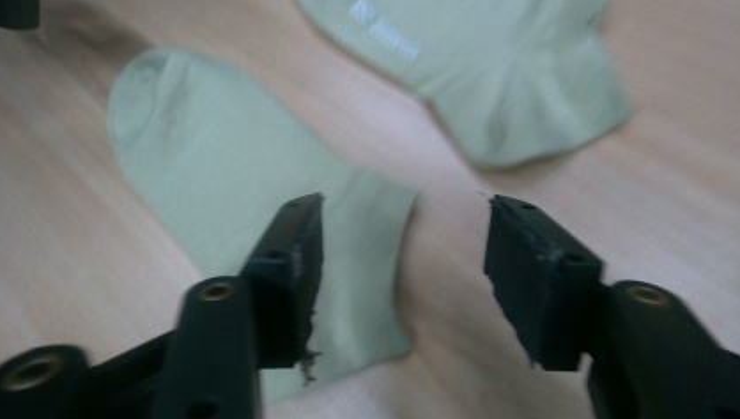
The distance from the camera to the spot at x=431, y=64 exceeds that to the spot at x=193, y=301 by 11.1 cm.
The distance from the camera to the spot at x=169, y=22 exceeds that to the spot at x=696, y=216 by 7.6 cm.
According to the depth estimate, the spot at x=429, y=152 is 16.6 cm from the camera.
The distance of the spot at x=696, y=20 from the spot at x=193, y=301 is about 22.1 cm.
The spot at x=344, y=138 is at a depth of 17.4 cm.
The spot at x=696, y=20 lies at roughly 16.6 cm from the camera.
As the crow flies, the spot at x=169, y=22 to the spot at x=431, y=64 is 15.2 cm.
